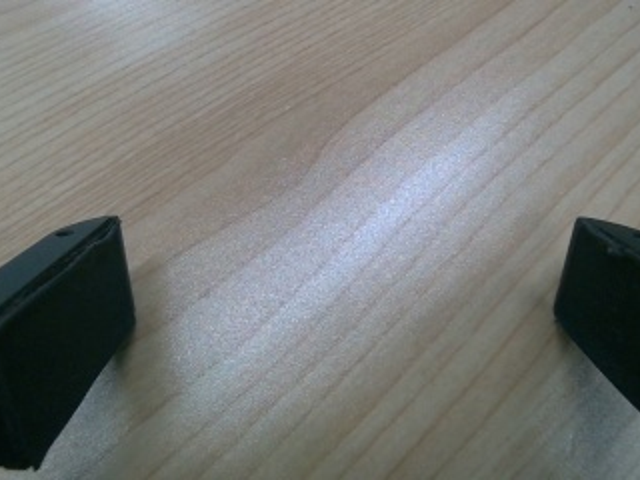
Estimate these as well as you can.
From where this photo was taken, how far away is the surface at (149, 21)? 129 mm
Looking at this photo, what's the depth of the surface at (405, 63)? 125 mm
Tell me the distance from the viewpoint to the surface at (179, 449). 85 mm
What's the 3D distance the surface at (149, 21) to the surface at (261, 47)? 36 mm
does the camera sit more than 50 mm from the surface at (261, 47) yes
Looking at this photo, what's the depth of the surface at (555, 443)? 87 mm
